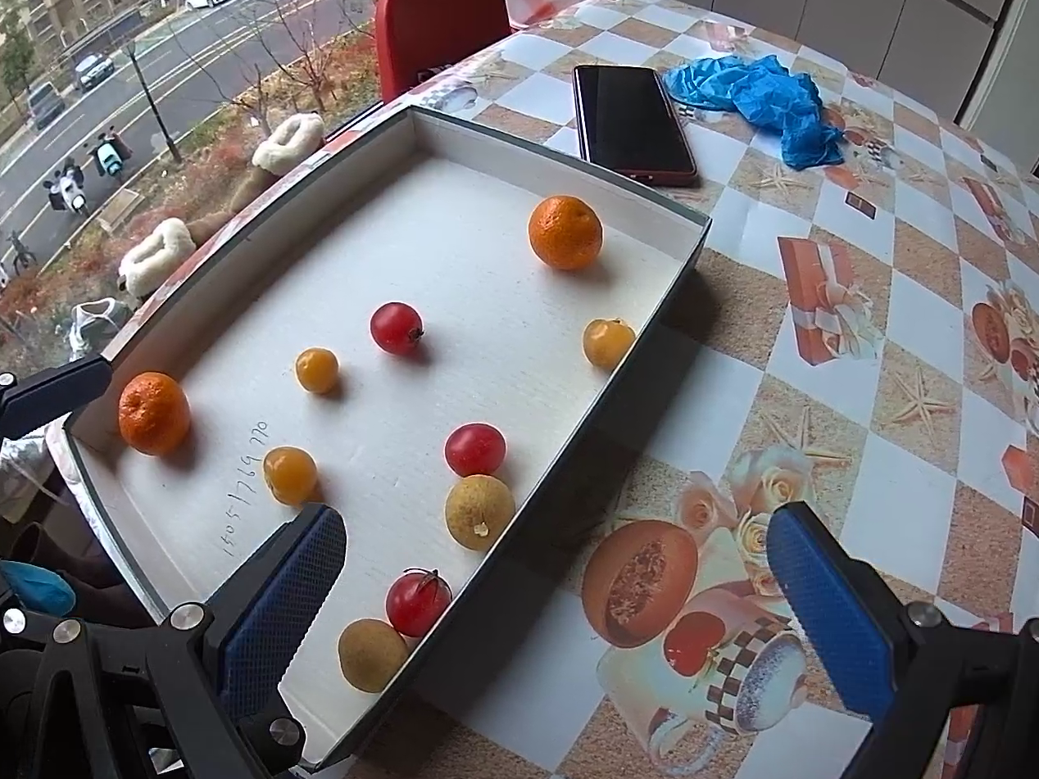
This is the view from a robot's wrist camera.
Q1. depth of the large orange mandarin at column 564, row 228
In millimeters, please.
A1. I'd say 235 mm.

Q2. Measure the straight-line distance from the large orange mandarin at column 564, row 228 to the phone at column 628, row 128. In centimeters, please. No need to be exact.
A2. approx 15 cm

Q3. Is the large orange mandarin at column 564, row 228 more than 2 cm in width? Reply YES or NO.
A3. YES

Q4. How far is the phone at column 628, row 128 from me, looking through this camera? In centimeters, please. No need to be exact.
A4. It's roughly 33 cm from the lens.

